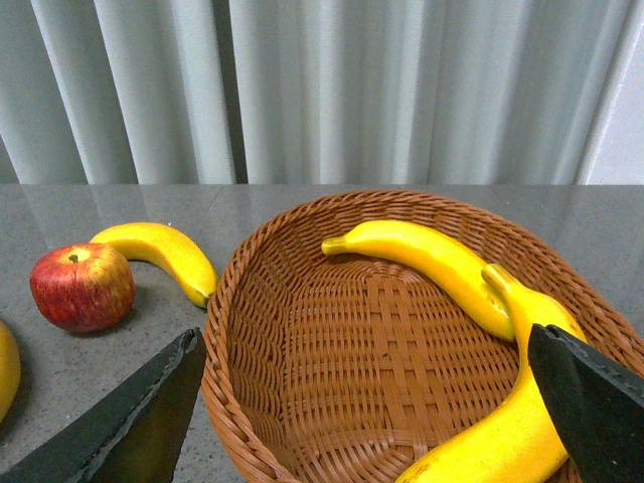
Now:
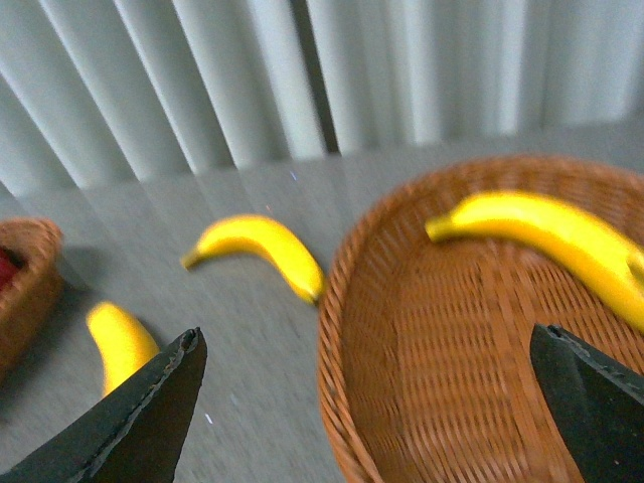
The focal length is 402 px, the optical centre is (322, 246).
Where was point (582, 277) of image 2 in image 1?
[449, 291]
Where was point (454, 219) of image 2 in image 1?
[346, 237]
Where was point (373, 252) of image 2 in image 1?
[269, 257]
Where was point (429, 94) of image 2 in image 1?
[334, 139]
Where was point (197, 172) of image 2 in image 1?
[94, 183]
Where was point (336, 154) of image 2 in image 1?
[245, 183]
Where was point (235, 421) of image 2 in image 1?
hidden
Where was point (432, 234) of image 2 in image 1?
[325, 248]
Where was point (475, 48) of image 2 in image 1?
[376, 108]
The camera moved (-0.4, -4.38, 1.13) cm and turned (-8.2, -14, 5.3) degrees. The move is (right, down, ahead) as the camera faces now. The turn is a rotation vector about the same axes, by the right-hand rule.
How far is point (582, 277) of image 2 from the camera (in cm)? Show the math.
In image 1: (449, 291)
Lens distortion: small
Without the rotation = (449, 291) rotated by (8.2, 14, -5.3) degrees = (569, 217)
Disparity in y = 217 - 277 = -60 px
Pixels from centre = 217 - 246 = -29 px
Depth = (focal length * move down - pixels from centre * move ahead) / disparity = (402 * (-4.38) - (-29) * 1.13) / (-60) = (-1760.76 - (-32.77)) / (-60) = -1727.99 / (-60) = 28.8 cm
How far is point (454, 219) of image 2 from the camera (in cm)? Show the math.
In image 1: (346, 237)
Lens distortion: small
Without the rotation = (346, 237) rotated by (8.2, 14, -5.3) degrees = (445, 170)
Disparity in y = 170 - 219 = -49 px
Pixels from centre = 170 - 246 = -76 px
Depth = (focal length * move down - pixels from centre * move ahead) / disparity = (402 * (-4.38) - (-76) * 1.13) / (-49) = (-1760.76 - (-85.88)) / (-49) = -1674.88 / (-49) = 34.2 cm
